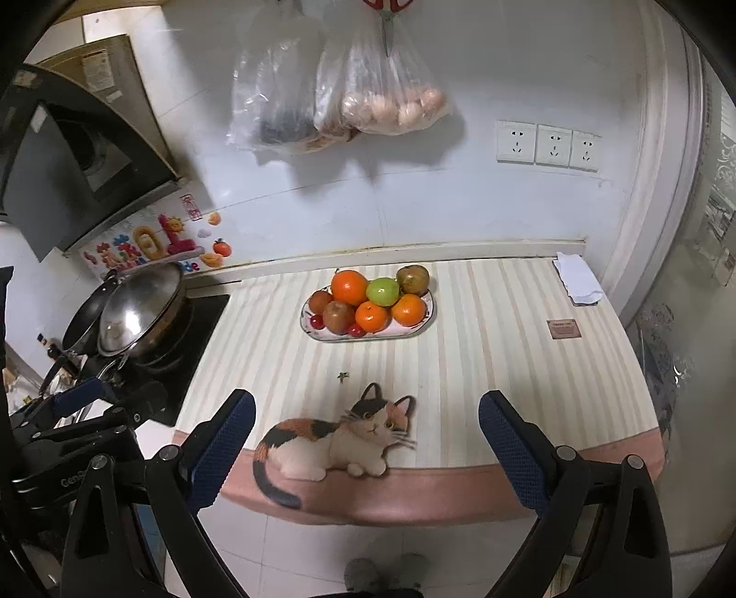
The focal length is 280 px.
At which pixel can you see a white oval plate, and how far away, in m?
[426, 320], 0.523 m

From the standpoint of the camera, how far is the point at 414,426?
16.44 inches

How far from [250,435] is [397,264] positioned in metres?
0.501

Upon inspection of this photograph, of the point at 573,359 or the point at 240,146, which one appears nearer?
the point at 240,146

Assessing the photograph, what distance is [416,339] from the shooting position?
530 millimetres

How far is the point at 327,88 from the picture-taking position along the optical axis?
31.9 cm

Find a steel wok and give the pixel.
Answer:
(138, 313)

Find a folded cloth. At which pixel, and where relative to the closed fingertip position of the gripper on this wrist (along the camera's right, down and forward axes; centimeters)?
(577, 278), offset (48.8, -11.6, 38.6)

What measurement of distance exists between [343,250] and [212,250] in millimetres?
383

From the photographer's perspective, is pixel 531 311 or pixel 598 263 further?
pixel 598 263

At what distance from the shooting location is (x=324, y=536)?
0.882 m

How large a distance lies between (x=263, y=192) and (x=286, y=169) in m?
0.083

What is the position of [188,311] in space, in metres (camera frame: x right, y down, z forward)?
(-0.449, -0.005, 0.620)

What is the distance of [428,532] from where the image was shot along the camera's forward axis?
83.5cm

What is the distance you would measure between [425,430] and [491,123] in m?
0.561

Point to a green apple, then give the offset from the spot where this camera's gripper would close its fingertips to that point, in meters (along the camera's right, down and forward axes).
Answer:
[383, 291], offset (0.031, -0.076, 0.377)

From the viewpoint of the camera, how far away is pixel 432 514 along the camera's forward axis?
32.0 centimetres

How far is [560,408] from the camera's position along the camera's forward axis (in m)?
0.374

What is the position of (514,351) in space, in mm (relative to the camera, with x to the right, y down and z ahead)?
(274, 70, 468)

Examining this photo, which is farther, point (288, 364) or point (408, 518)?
point (288, 364)

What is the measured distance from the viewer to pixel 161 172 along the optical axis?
1.411 feet
